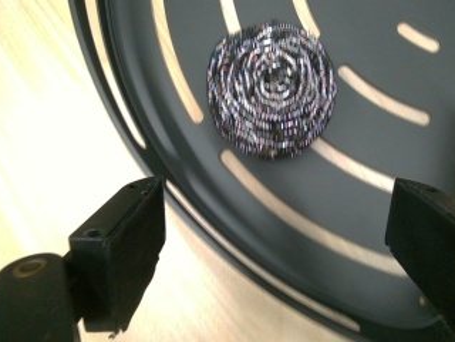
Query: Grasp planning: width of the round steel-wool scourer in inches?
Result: around 2.3 inches
